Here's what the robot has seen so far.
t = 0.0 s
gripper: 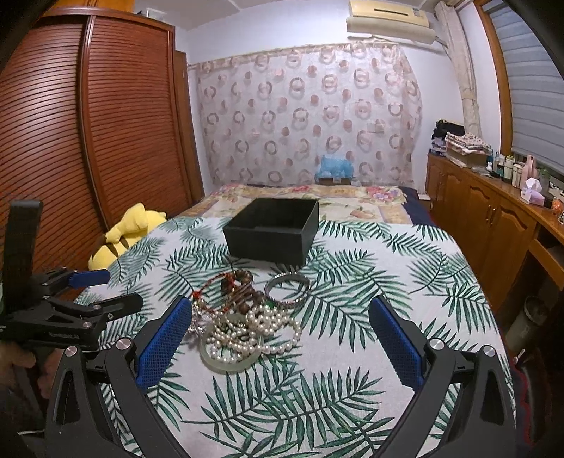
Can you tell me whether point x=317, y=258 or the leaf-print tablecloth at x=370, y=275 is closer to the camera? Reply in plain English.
The leaf-print tablecloth at x=370, y=275 is nearer.
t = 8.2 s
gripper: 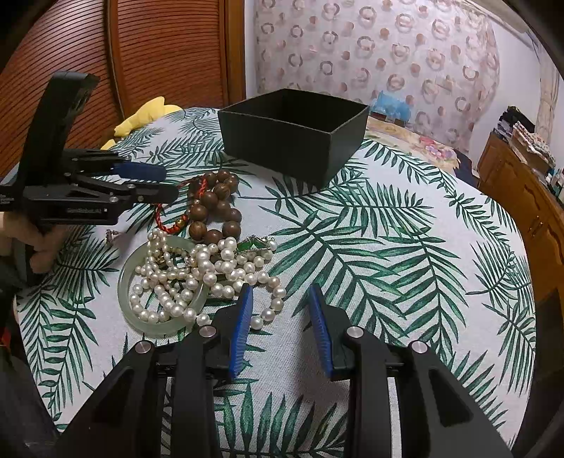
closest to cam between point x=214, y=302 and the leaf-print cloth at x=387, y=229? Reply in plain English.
point x=214, y=302
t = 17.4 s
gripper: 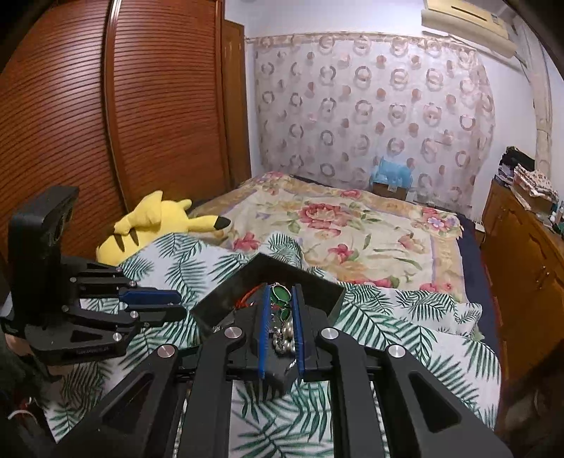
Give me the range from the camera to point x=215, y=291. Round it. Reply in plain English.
It's about 24 cm away.
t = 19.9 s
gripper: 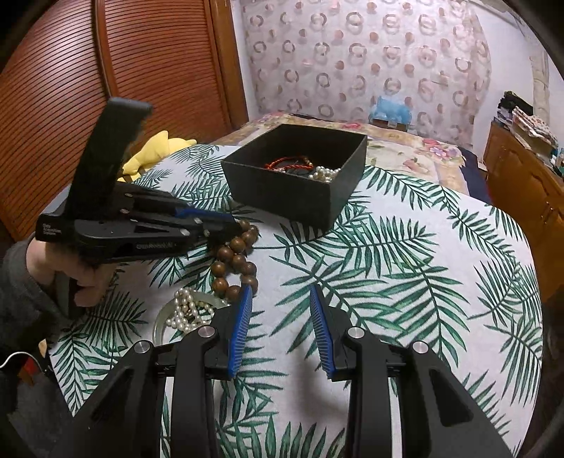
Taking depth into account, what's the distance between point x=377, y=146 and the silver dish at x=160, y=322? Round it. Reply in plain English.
Around 115 cm, point to point.
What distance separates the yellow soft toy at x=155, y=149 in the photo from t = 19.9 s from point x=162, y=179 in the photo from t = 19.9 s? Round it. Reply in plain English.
I'd say 39 cm.
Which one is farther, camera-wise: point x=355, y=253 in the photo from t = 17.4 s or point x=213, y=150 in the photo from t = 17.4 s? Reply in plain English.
That's point x=213, y=150 in the photo from t = 17.4 s.
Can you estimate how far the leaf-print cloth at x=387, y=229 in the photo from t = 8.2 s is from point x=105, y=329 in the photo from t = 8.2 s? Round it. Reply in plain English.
Best guess: 23 cm.
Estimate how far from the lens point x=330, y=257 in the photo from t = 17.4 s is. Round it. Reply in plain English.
80 cm from the camera.
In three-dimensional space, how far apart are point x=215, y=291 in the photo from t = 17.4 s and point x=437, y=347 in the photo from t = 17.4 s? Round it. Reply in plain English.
Roughly 29 cm in a straight line.
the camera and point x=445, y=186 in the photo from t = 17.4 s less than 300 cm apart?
yes
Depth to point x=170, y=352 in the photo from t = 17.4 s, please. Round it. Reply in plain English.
It's 6 cm away.
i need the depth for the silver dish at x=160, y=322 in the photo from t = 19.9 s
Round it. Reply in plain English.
About 15 cm from the camera.
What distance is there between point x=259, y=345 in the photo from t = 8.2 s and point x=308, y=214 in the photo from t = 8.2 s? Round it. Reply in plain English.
About 11 cm.
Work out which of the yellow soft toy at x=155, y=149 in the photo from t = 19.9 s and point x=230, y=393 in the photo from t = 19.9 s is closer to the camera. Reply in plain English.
I'd say point x=230, y=393 in the photo from t = 19.9 s.
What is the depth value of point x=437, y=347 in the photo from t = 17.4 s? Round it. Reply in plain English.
20 cm.
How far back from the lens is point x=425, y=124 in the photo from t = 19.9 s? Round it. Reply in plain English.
It's roughly 140 cm from the lens.
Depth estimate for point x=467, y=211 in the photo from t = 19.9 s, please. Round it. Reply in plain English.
About 20 cm from the camera.
